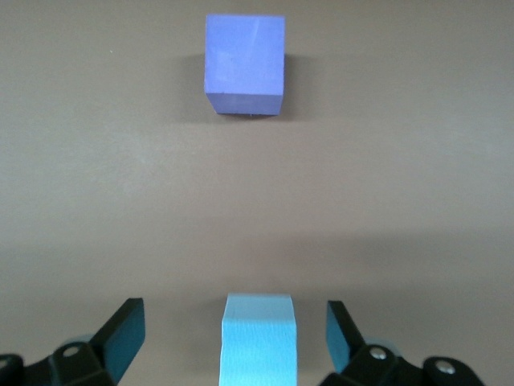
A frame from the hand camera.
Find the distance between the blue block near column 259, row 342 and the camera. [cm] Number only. 21.4
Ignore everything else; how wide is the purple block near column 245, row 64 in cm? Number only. 6.0
